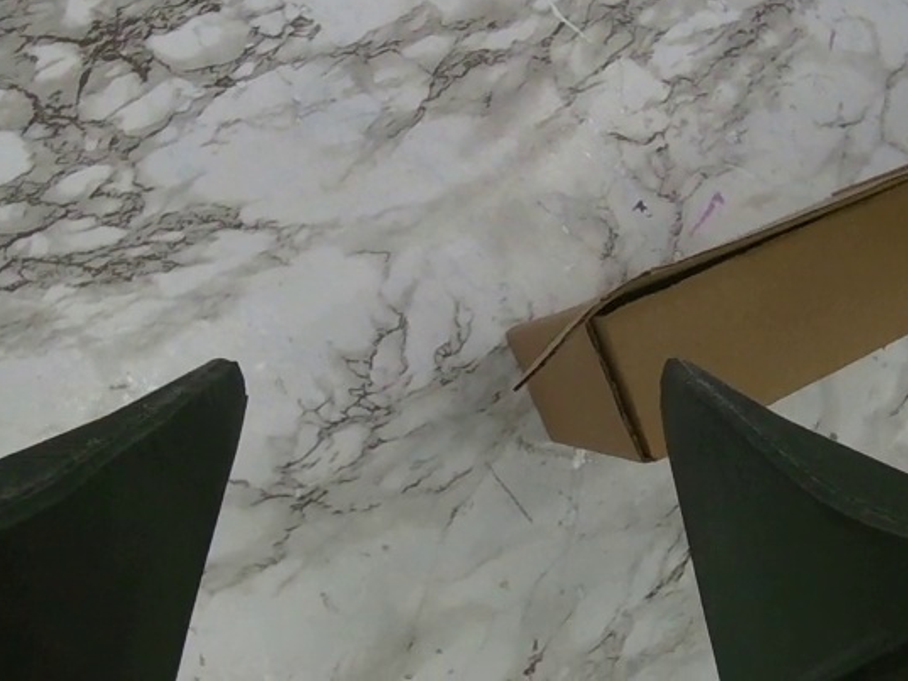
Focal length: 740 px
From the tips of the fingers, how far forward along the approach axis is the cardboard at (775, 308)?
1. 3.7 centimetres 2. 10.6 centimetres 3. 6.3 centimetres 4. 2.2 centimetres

3

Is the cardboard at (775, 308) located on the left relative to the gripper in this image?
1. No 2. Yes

1

